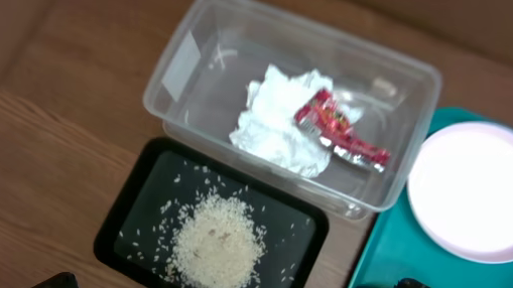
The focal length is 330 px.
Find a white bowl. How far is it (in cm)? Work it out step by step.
Pixel: (482, 186)
Endpoints: (483, 122), (483, 262)
Size in pixels = 262 - 122 = 140 px
True size ≈ 18.5 cm
Distance from the camera = focal length * true size / size in pixels = 330 * 18.5 / 140 = 43.6 cm
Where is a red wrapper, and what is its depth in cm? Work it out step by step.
Pixel: (321, 118)
Endpoints: (308, 102), (371, 168)
Size in pixels = sqrt((371 - 308)^2 + (168 - 102)^2) = 91 px
True size ≈ 12.2 cm
Distance from the camera = focal length * true size / size in pixels = 330 * 12.2 / 91 = 44.2 cm
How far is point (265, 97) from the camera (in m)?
0.459
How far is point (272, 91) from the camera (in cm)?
46.0
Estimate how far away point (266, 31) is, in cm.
44.4
